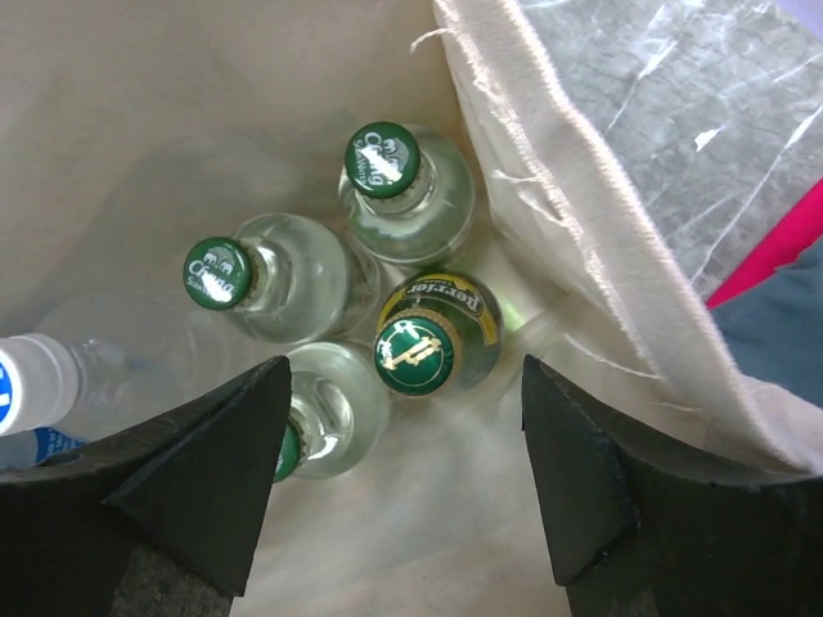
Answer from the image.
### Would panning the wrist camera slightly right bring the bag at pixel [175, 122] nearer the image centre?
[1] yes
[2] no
[2]

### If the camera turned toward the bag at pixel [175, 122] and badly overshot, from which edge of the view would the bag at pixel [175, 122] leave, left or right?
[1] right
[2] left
[1]

